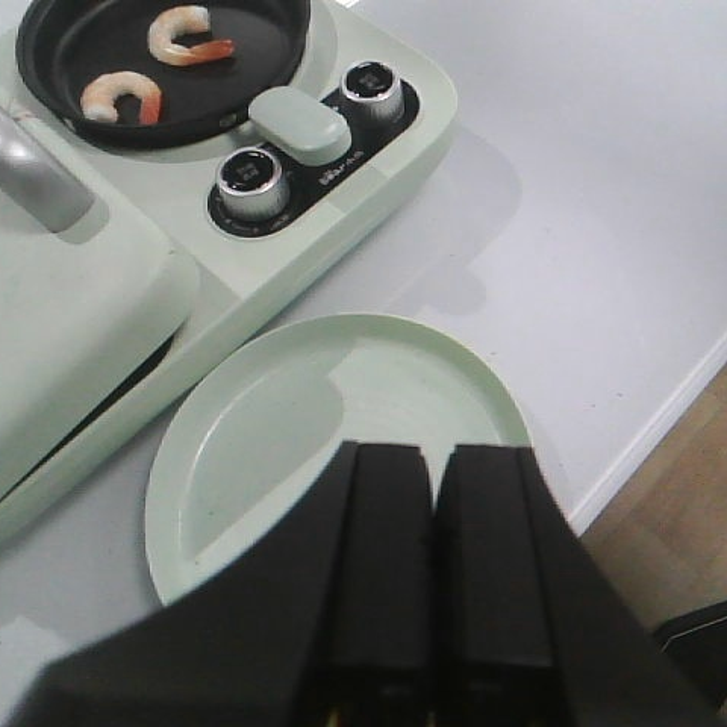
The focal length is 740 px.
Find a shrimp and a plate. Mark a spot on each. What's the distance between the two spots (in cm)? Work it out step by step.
Shrimp: at (173, 29), depth ≈ 45.0 cm
Plate: at (321, 382), depth ≈ 39.0 cm
Difference across the image ≈ 23.0 cm
Depth difference = 45.0 − 39.0 = 6.0 cm
Total distance = √(difference across the image² + depth difference²) = √(23.0² + 6.0²) = 23.8 cm
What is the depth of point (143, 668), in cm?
6.4
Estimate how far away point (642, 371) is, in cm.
39.4
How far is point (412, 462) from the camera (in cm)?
11.0
